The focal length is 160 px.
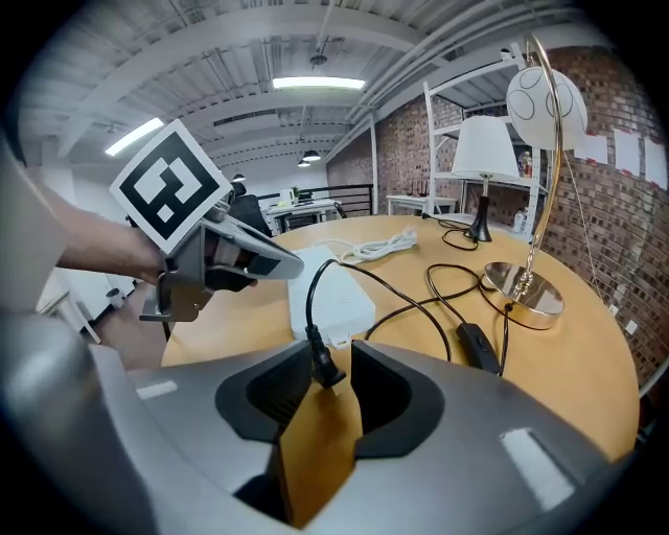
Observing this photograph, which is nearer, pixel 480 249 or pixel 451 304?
pixel 451 304

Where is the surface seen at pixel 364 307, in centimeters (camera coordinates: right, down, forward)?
(3.2, 4.4, 15.8)

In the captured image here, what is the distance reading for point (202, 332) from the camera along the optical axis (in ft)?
0.565

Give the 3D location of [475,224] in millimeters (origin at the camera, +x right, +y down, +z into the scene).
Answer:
(441, -128, 386)

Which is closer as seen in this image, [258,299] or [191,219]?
[191,219]

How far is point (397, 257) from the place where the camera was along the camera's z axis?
318 mm

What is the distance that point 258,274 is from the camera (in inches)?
5.68

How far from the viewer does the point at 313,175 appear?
5367 millimetres

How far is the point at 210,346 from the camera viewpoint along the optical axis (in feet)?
0.502

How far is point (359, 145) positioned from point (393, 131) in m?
1.458

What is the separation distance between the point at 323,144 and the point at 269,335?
6375mm

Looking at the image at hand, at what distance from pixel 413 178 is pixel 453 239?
8.233ft

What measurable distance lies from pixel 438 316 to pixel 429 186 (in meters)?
2.569

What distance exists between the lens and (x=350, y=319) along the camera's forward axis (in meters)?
0.148

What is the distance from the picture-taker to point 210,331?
0.573 ft

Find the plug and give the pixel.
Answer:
(316, 361)

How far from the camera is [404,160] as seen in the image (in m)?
2.327

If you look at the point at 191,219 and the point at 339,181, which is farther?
the point at 339,181

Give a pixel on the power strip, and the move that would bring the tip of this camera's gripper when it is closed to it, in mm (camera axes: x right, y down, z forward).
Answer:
[335,298], offset (8, -15, 69)
